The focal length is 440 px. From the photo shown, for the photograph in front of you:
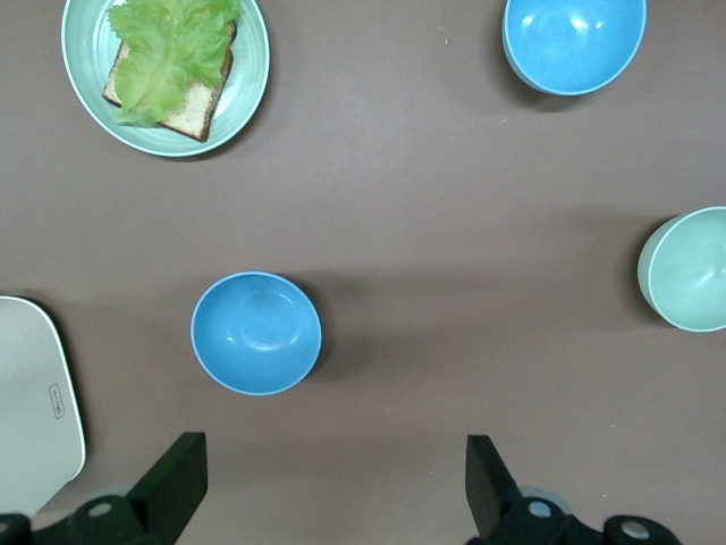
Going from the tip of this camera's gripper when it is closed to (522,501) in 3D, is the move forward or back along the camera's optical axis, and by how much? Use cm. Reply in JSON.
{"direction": "back", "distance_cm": 5.4}

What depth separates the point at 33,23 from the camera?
44.3 centimetres

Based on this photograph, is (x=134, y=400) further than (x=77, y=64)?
Yes

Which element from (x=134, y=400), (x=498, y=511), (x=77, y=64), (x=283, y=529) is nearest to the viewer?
(x=498, y=511)

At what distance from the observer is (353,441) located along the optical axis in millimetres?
540

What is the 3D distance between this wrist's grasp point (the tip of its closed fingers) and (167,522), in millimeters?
63

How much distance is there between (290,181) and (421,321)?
217mm

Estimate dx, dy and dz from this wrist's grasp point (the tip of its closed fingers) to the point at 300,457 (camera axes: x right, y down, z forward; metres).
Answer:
(-0.072, 0.160, 0.379)

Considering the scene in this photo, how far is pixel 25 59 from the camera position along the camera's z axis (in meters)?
0.449

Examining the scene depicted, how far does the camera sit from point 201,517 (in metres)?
0.558

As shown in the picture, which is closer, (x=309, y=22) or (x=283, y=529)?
(x=309, y=22)

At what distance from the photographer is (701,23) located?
45.6 centimetres

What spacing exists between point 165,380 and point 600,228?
53.7 centimetres

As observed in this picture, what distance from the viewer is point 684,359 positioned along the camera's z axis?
0.530 metres

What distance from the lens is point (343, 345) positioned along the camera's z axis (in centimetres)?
51.6

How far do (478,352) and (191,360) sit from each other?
13.35 inches

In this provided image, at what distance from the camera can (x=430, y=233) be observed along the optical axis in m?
0.493

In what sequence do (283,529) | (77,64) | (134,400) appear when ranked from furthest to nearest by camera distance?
(283,529) > (134,400) > (77,64)

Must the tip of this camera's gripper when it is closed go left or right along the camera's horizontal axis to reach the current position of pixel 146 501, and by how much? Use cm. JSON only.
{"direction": "left", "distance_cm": 4.7}

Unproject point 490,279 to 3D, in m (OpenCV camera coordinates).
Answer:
(0.142, 0.003, 0.504)

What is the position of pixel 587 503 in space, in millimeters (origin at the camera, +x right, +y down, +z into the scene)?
(285, 292, 564)

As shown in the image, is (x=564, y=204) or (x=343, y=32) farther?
(x=564, y=204)

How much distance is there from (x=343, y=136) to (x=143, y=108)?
201 mm

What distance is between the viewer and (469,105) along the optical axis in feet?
1.532

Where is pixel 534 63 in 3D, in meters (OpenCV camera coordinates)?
(0.174, -0.221, 0.451)

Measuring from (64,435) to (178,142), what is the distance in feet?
1.135

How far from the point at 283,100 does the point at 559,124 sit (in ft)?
0.978
